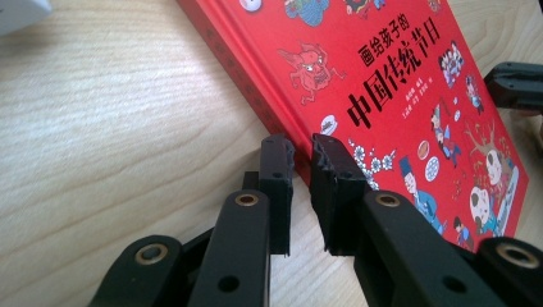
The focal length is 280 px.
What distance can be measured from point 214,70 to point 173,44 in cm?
1.6

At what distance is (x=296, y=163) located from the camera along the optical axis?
10.0cm

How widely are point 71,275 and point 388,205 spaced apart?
8.5cm

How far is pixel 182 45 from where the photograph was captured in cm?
9.9

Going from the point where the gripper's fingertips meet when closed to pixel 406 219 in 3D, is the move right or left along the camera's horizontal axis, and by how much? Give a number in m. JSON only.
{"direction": "right", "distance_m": 0.021}

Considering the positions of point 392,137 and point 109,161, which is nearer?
point 109,161

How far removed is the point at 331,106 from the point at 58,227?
9.2cm

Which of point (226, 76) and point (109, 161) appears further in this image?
point (226, 76)

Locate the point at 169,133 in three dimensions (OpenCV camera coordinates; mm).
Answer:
(-34, -7, 93)

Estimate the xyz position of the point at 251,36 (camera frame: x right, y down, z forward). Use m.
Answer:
(-0.006, -0.038, 0.089)

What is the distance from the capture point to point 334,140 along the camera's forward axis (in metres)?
0.092

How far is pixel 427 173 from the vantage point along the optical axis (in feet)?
0.470

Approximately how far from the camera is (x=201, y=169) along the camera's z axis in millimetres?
97

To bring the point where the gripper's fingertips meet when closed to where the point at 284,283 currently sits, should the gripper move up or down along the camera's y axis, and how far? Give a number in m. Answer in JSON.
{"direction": "down", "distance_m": 0.048}

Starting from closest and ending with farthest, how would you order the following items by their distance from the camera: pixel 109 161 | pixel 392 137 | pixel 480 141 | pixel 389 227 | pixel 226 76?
pixel 389 227, pixel 109 161, pixel 226 76, pixel 392 137, pixel 480 141

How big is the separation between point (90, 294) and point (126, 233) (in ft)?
0.058

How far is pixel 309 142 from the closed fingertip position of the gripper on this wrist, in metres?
0.016

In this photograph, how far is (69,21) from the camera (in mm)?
82

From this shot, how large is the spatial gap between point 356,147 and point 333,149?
2.6 cm

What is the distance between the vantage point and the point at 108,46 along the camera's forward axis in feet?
0.283

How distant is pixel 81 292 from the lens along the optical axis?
0.075 m

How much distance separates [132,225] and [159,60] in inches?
2.14

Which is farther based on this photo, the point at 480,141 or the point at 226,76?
the point at 480,141

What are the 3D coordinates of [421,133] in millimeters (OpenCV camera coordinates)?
(80, -11, 147)

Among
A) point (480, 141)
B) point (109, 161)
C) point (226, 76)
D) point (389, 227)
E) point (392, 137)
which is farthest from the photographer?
point (480, 141)

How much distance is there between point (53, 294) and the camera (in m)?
0.071

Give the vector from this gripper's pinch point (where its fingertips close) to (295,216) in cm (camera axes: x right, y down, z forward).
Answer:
(0.0, 2.4, 0.3)
